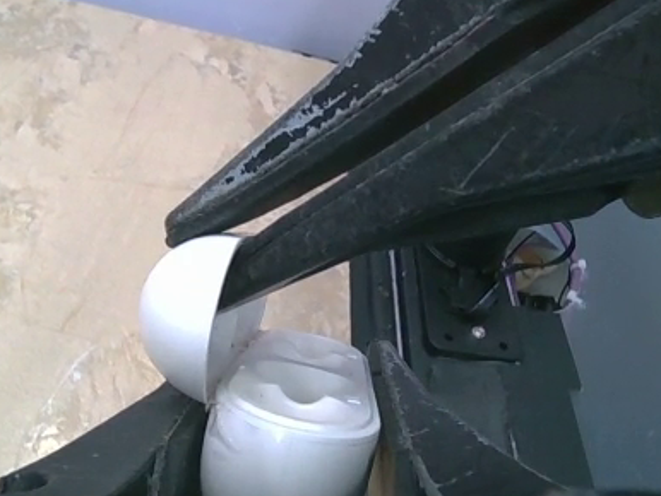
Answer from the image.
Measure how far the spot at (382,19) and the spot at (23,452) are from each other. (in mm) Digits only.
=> 330
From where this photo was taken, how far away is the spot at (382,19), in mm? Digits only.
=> 83
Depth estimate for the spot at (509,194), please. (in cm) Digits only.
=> 8.0
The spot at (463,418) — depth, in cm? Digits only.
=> 41.8
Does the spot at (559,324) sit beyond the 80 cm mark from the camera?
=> no
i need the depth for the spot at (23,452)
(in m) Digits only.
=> 0.339
